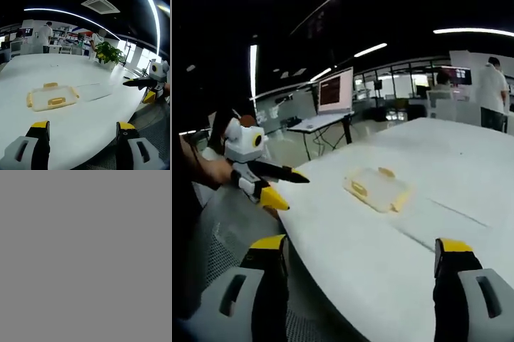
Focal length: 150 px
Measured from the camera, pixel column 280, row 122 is 466.4 cm away.
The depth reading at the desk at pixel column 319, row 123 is 69.2 cm.
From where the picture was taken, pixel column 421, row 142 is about 60.6 cm away.
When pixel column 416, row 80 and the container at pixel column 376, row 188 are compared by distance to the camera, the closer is the container at pixel column 376, row 188.
